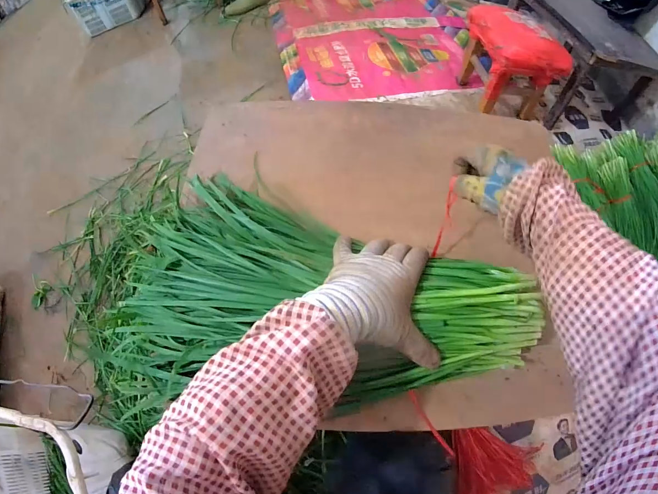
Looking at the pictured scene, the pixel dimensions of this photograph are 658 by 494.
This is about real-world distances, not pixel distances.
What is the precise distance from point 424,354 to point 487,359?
86mm

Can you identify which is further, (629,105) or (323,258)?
(629,105)

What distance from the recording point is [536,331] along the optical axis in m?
0.310

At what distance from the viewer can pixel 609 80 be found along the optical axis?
96.6cm

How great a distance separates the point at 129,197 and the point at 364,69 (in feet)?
2.996

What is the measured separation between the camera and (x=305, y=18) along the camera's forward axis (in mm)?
1220

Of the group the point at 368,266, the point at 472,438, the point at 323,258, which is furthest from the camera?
the point at 472,438

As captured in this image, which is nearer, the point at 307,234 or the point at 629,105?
the point at 307,234

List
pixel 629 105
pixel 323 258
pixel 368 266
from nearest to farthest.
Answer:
1. pixel 368 266
2. pixel 323 258
3. pixel 629 105

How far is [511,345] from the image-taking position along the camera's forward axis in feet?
1.037

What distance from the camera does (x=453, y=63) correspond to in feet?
3.585

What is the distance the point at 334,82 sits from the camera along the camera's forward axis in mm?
1061

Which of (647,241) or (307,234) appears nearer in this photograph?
(307,234)

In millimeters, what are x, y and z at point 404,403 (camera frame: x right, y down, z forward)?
(86, 183, 360)

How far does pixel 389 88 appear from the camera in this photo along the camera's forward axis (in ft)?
3.400

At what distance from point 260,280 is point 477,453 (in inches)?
25.39

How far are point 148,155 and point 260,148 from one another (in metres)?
0.753

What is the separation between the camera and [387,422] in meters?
0.350

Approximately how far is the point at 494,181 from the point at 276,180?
0.972ft

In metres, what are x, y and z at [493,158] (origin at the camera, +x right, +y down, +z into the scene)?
(0.164, -0.090, 0.303)

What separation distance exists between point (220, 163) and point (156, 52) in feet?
4.204

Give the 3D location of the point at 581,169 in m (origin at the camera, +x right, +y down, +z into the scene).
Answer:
(0.712, -0.224, 0.745)

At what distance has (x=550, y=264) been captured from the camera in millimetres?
247
